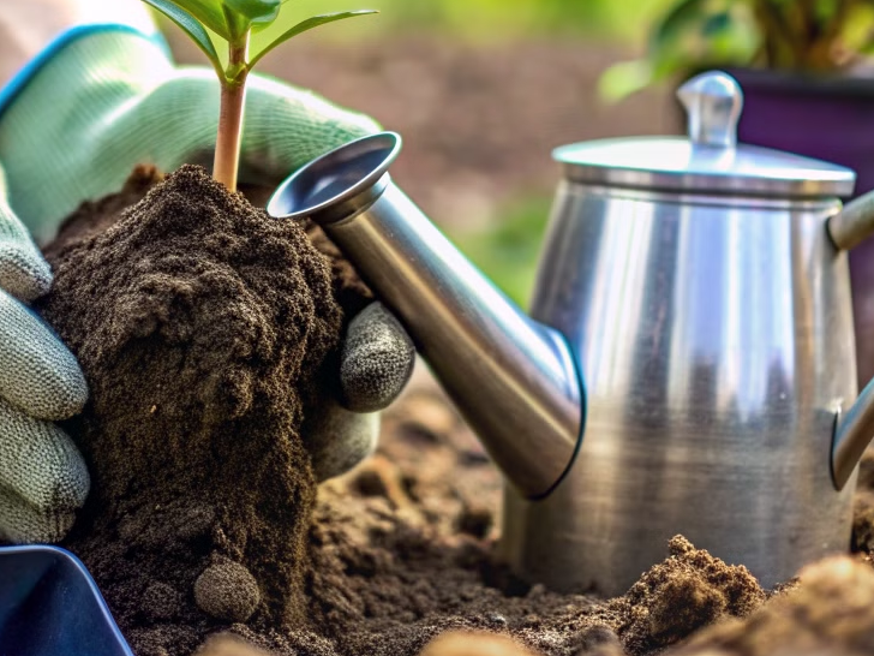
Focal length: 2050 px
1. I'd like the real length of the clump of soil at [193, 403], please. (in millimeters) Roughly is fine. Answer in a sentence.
At full length, the clump of soil at [193, 403] measures close to 141 mm.
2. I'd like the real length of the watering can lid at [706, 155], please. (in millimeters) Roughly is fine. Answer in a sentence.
At full length, the watering can lid at [706, 155] measures close to 96 mm.
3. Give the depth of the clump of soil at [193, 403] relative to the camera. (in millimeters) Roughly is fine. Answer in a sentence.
The camera sees the clump of soil at [193, 403] at a depth of 605 mm.
